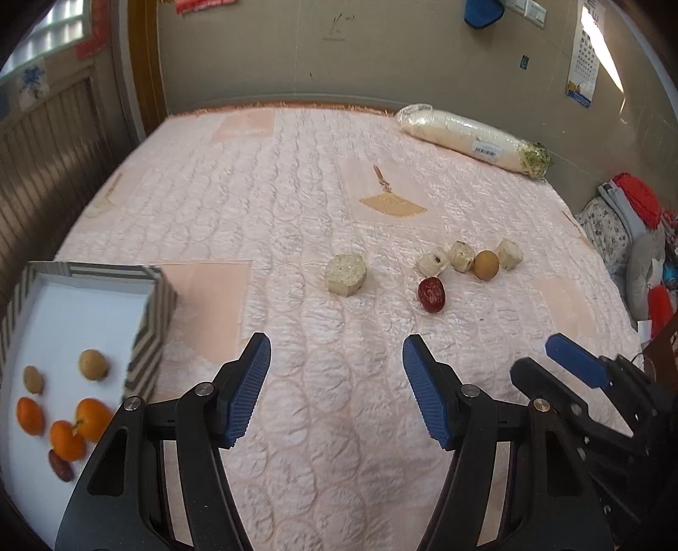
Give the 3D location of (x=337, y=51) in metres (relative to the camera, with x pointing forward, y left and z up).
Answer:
(0.461, -0.006, 0.550)

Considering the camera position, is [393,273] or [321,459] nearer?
[321,459]

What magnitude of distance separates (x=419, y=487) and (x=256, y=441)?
10.5 cm

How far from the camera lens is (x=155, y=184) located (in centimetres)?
26.5

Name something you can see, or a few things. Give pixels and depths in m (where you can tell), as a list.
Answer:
- wooden panel (47,161)
- red date (431,295): 0.187 m
- striped box (158,314): 0.146 m
- plastic-wrapped white radish (473,138): 0.349 m
- round brown longan (485,265): 0.208 m

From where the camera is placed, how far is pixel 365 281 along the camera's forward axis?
0.207m

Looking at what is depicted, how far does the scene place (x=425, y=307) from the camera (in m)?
0.190

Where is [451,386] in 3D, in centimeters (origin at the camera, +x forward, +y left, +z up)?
(7.7, -4.0, -3.7)

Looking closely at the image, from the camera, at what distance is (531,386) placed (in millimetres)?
101

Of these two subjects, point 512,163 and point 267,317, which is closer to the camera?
point 267,317

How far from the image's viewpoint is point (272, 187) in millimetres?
269

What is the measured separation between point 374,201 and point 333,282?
12.6 cm

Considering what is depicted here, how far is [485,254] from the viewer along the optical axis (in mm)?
209

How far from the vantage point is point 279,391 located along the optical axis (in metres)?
0.149

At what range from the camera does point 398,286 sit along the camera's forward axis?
8.17 inches

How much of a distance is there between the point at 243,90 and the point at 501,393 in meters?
0.771

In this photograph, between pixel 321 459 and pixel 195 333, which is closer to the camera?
pixel 321 459

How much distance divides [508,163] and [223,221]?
46.8cm
